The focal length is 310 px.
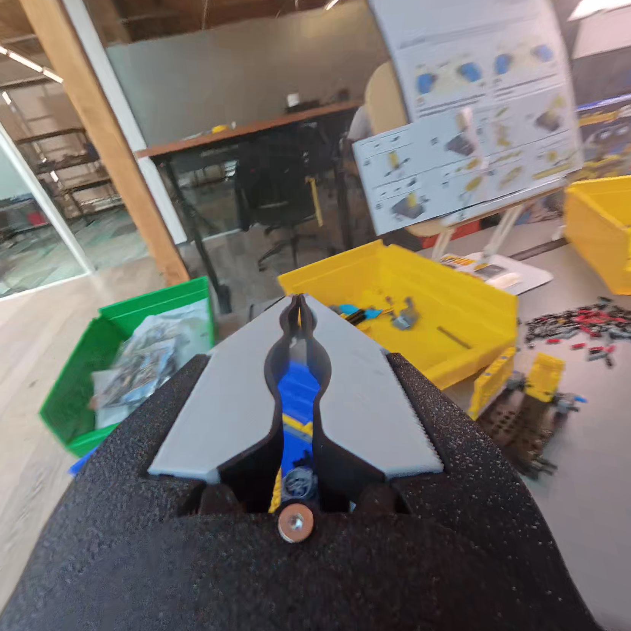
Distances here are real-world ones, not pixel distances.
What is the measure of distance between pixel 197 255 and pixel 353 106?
7.318 ft

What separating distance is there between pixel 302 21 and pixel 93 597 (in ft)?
14.426

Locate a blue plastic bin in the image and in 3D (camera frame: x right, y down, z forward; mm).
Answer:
(296,394), at (-26, 107, 403)

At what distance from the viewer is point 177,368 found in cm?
44.9

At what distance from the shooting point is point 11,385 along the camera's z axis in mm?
1806

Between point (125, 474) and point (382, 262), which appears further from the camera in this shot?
point (382, 262)

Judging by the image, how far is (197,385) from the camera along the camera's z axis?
0.272 feet

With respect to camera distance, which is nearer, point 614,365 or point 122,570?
point 122,570

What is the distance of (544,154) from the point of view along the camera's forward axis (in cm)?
49.2

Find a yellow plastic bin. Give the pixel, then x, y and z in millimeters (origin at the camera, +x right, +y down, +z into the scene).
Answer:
(453, 299), at (199, -21, 459)

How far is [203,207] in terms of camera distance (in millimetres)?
3963

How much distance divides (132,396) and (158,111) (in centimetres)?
374.5

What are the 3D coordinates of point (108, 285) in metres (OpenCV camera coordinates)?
(-2.095, -0.290, 3.008)

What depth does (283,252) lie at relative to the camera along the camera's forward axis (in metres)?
2.751

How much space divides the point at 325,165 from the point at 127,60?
2450 mm

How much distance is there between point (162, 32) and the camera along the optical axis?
3228 mm

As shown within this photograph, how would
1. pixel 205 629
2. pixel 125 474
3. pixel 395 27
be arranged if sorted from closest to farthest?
pixel 205 629 → pixel 125 474 → pixel 395 27

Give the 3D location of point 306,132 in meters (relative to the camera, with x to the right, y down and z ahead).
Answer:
(-0.063, -1.045, 1.808)

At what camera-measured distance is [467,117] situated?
0.445 m
